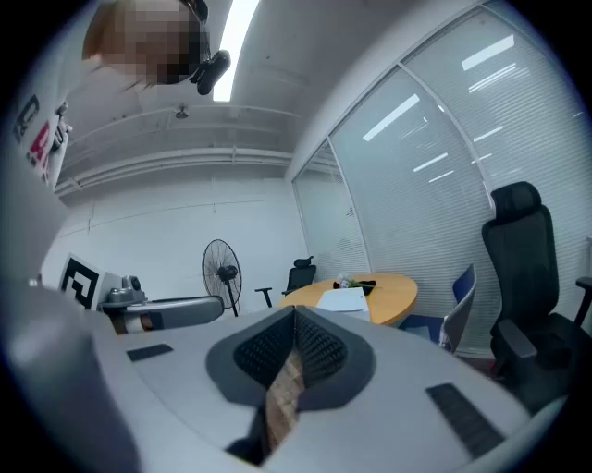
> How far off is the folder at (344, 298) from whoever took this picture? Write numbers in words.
Sixty-eight centimetres
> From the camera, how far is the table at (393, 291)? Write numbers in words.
Seventy centimetres
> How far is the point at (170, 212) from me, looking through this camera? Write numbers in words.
One hundred seventy centimetres
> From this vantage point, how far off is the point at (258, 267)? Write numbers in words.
Two hundred seven centimetres
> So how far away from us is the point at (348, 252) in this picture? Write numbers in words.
One hundred fifty-three centimetres
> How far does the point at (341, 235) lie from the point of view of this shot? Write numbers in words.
One hundred fifty-nine centimetres
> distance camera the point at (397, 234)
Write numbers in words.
One hundred two centimetres
